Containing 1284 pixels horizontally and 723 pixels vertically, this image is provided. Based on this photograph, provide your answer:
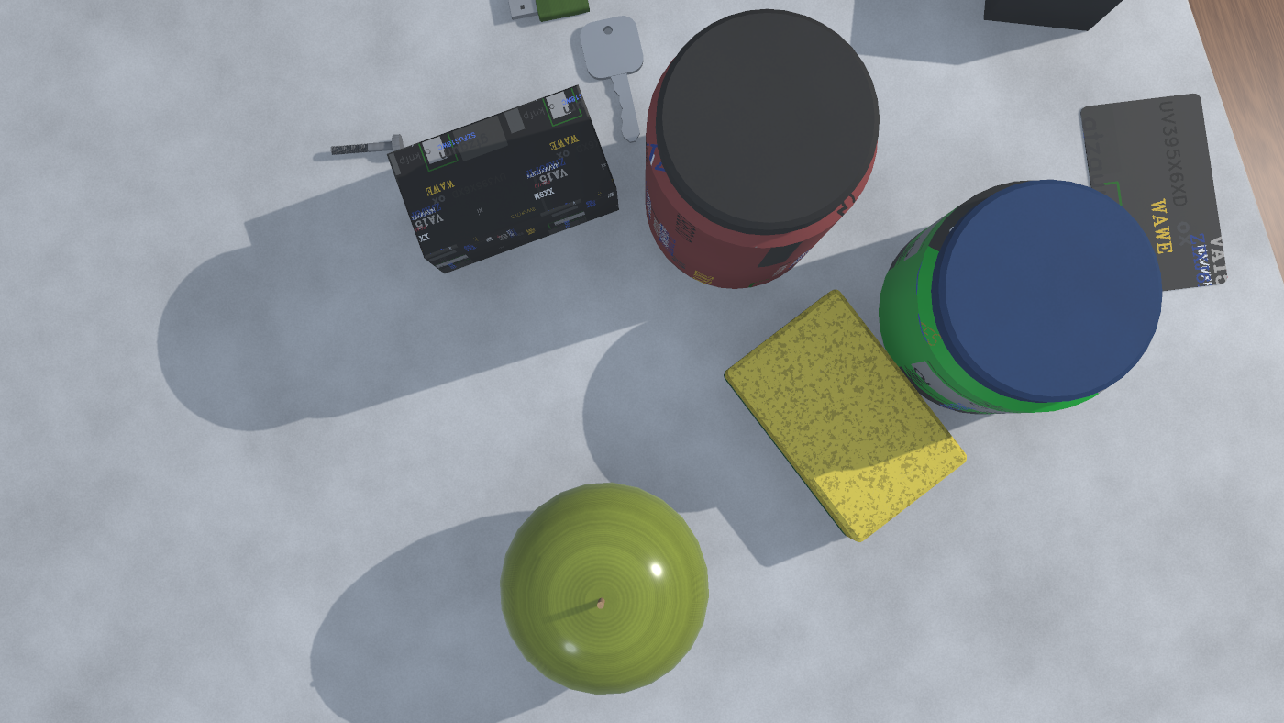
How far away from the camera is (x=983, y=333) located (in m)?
0.422

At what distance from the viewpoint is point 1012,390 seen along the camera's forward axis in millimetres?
422

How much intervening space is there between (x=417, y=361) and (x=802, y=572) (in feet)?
0.633

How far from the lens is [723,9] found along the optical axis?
52.9 cm

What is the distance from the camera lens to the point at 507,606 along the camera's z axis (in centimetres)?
45.8

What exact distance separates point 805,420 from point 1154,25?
0.792 ft

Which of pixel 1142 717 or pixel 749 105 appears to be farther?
pixel 1142 717

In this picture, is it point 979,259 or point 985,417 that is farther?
point 985,417

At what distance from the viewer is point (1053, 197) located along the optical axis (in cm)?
42.5

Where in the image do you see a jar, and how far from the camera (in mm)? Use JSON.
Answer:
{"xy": [1022, 300], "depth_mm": 423}

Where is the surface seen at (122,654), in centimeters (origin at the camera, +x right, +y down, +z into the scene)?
(-22.6, 12.8, 51.3)

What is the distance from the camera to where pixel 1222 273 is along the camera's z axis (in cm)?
52.1

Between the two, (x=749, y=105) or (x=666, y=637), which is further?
(x=666, y=637)

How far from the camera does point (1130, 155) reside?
0.524 m

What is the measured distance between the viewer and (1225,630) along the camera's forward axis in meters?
0.514

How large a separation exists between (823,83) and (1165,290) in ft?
0.758

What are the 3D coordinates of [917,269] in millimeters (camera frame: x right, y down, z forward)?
(105, -35, 448)

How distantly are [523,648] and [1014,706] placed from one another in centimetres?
21.8
